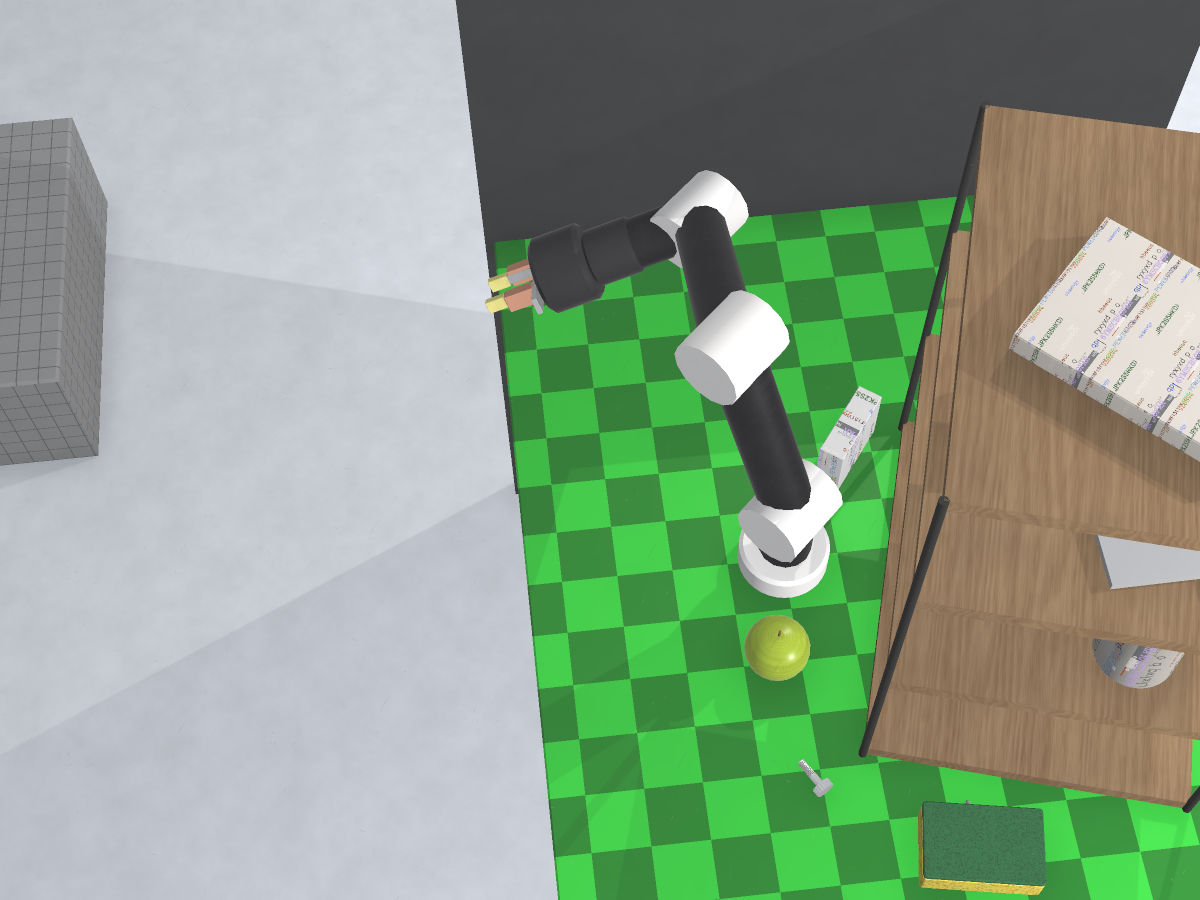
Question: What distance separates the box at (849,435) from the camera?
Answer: approx. 6.0 ft

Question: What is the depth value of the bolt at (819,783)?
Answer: approx. 5.6 ft

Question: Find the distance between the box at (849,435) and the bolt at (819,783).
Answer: approx. 1.2 ft

